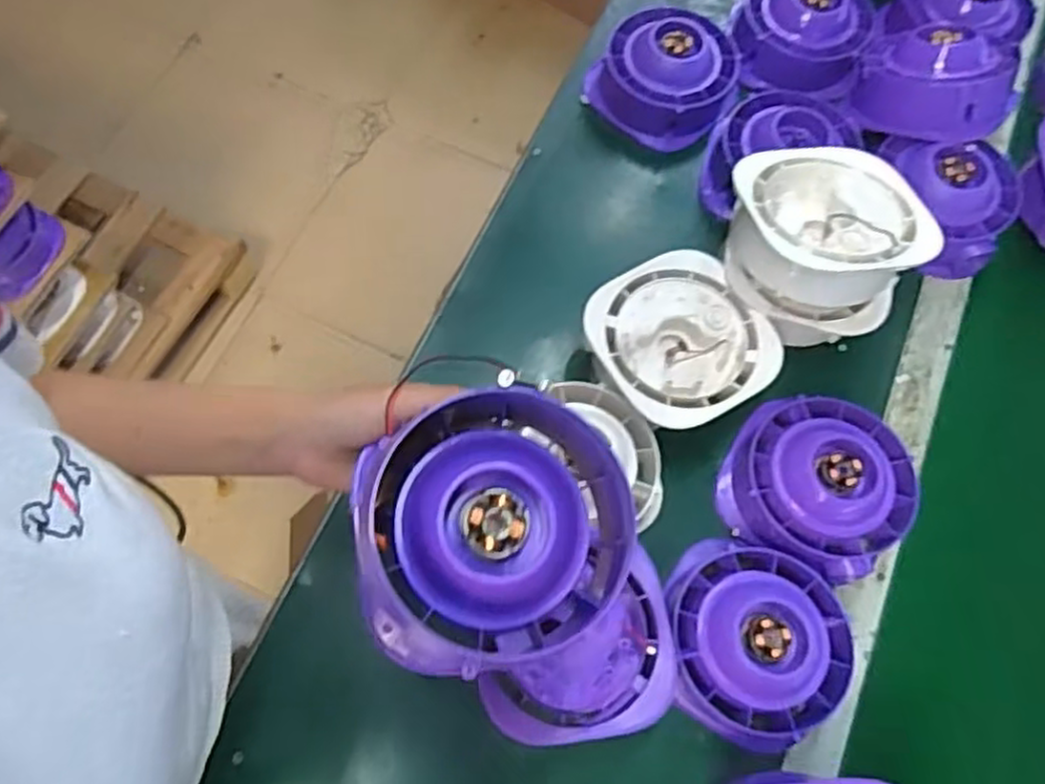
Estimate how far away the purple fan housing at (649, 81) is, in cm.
75.3
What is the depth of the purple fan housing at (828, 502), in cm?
60.1
